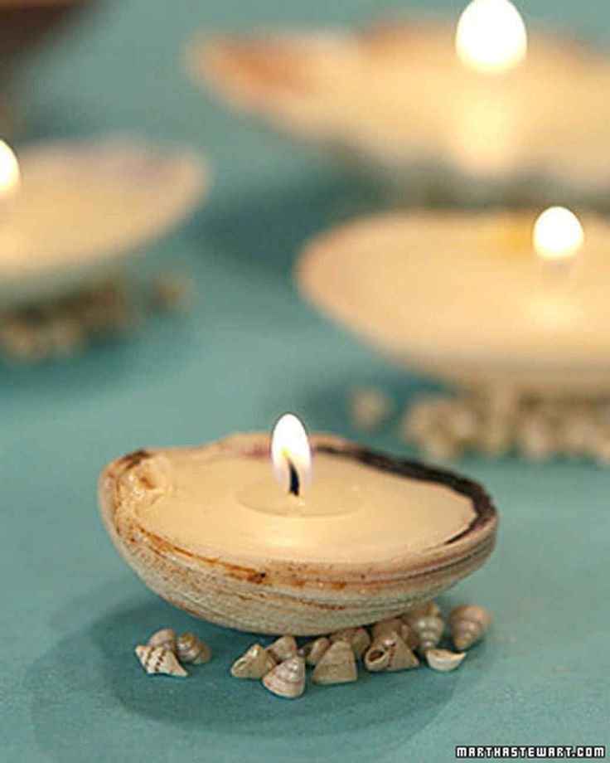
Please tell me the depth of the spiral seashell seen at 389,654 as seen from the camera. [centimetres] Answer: 49.3
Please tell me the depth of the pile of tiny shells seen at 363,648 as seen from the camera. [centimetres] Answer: 49.6
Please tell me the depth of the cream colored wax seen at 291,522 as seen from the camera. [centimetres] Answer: 49.2
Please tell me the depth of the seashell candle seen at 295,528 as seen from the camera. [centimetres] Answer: 49.1
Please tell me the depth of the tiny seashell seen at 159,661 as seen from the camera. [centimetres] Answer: 49.5
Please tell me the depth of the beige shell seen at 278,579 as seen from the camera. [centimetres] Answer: 47.1
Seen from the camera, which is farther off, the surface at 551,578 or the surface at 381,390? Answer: surface at 381,390
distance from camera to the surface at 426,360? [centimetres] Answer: 60.1
